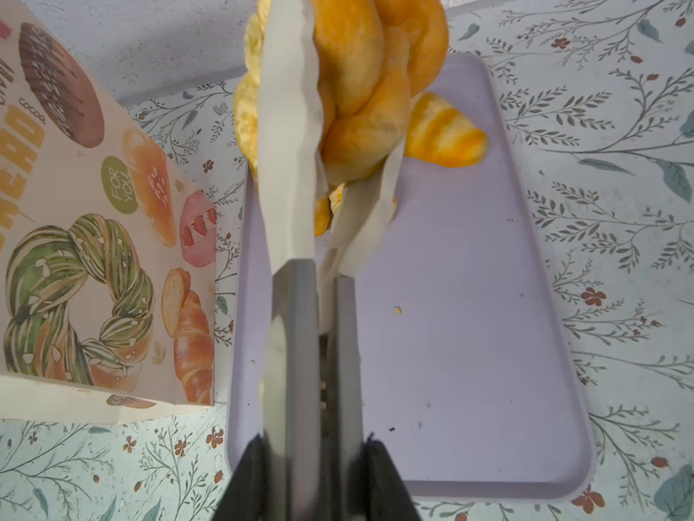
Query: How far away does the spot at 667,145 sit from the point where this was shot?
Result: 0.324 m.
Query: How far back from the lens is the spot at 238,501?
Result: 0.063 m.
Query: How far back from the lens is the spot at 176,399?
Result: 0.281 m.
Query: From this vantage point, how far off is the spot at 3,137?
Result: 0.169 m.
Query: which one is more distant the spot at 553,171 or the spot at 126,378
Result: The spot at 553,171.
